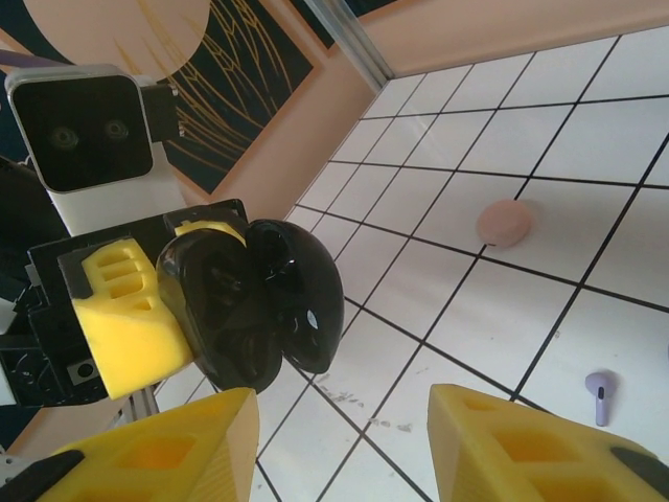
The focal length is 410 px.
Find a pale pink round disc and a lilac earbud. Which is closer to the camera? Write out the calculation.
Pale pink round disc: pixel (505, 221), depth ≈ 38.5 cm
Lilac earbud: pixel (598, 395), depth ≈ 25.9 cm
Compare the depths: 25.9 < 38.5
Answer: lilac earbud
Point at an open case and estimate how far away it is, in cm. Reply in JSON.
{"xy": [251, 298], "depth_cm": 11.3}
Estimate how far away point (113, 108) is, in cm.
15.7
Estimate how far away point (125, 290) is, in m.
0.130
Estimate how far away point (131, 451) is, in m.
0.067
